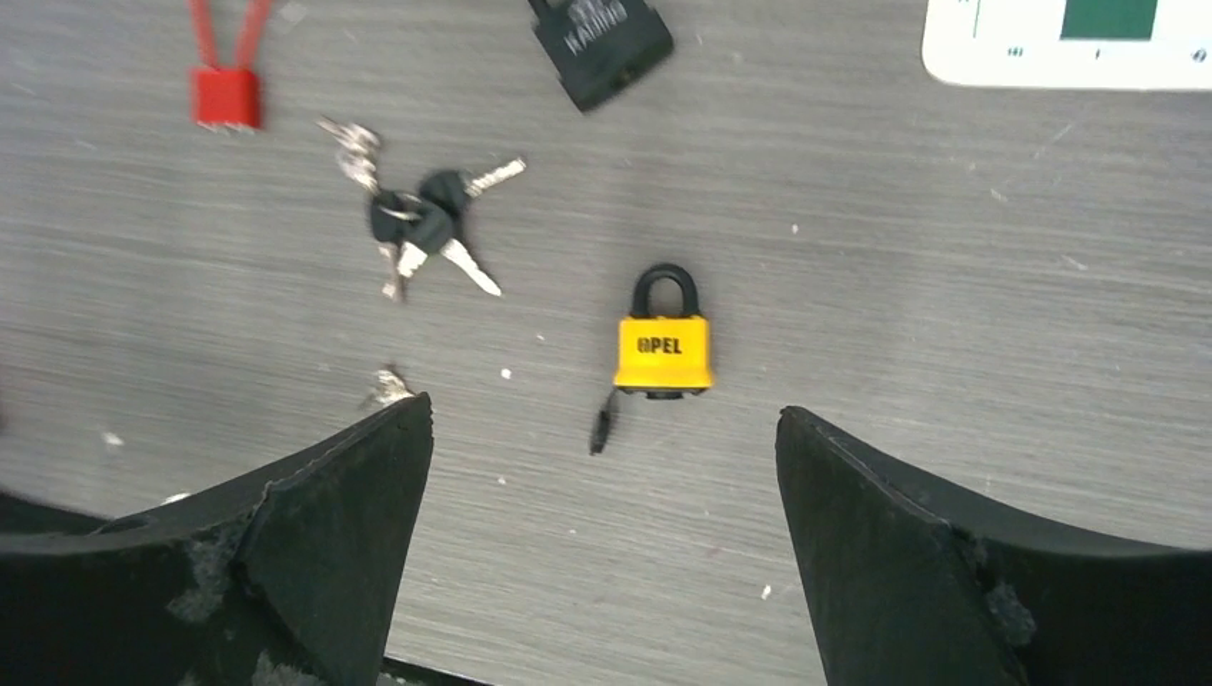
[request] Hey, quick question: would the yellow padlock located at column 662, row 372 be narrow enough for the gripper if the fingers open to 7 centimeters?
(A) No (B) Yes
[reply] (B)
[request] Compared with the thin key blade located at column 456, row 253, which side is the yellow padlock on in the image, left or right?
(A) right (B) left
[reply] (A)
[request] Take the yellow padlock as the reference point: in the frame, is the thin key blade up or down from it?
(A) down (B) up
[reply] (B)
